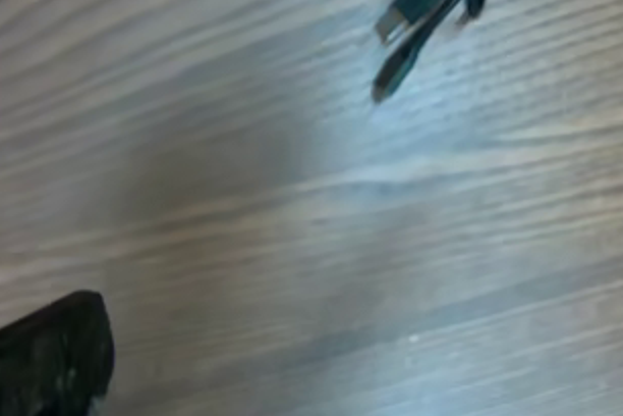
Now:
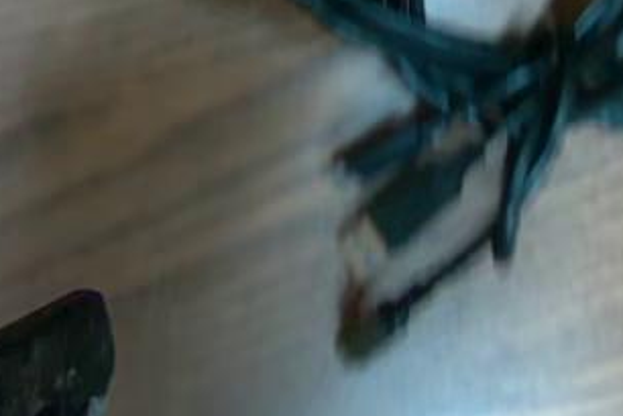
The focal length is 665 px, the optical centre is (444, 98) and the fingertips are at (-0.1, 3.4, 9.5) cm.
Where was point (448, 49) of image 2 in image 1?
out of view
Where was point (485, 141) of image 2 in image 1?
out of view
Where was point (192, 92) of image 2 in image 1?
out of view
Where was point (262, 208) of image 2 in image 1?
[330, 2]
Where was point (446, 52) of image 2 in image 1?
out of view
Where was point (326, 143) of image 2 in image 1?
out of view
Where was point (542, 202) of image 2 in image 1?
[499, 13]
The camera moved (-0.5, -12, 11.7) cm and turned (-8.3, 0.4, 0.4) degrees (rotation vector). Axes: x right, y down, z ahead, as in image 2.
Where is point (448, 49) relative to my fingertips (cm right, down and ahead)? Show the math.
Same point in image 1: out of view, so can't triangulate
Estimated depth ≈ 15.9 cm
Right of the camera = (x - centre x) × depth / focal length = (448 - 444) × 15.9 / 665 = 0.1 cm
Down from the camera = (y - centre y) × depth / focal length = (49 - 98) × 15.9 / 665 = -1.2 cm
From the fingertips = (right, down, depth) - fingertips = (0.1, -1.2, 15.9) - (-0.1, 3.4, 9.5) = (0.2, -4.6, 6.4) cm
Between the fingers? no
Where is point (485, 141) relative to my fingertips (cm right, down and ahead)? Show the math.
Same point in image 1: out of view, so can't triangulate
Estimated depth ≈ 17.4 cm
Right of the camera = (x - centre x) × depth / focal length = (485 - 444) × 17.4 / 665 = 1.1 cm
Down from the camera = (y - centre y) × depth / focal length = (141 - 98) × 17.4 / 665 = 1.1 cm
From the fingertips = (right, down, depth) - fingertips = (1.1, 1.1, 17.4) - (-0.1, 3.4, 9.5) = (1.2, -2.3, 7.9) cm
Between the fingers? no
